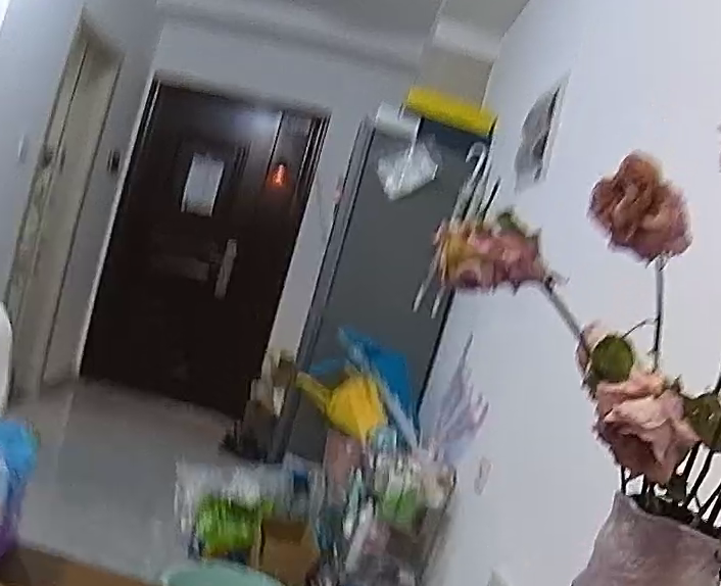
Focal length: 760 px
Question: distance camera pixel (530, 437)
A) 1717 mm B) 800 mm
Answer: A

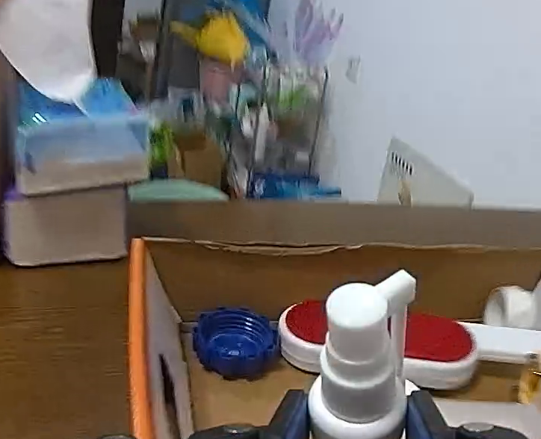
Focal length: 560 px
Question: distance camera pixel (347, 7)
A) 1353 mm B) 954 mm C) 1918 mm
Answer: C

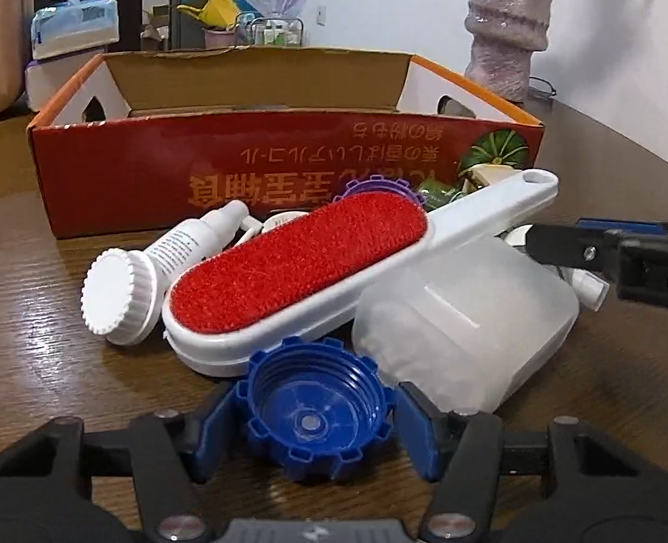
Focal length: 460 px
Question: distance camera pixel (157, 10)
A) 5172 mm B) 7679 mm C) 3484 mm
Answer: C

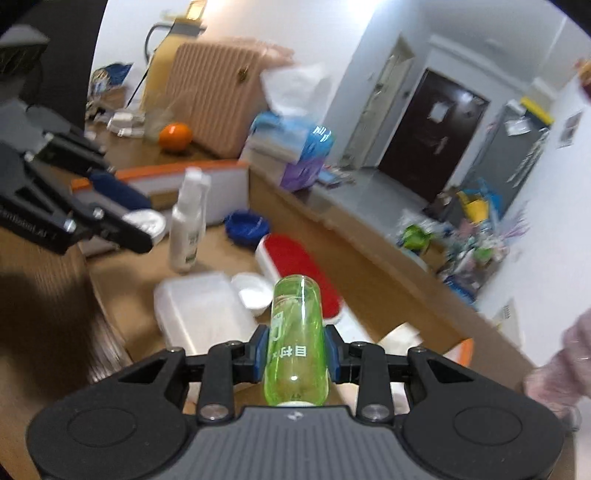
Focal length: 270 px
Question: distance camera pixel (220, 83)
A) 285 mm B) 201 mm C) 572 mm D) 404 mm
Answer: D

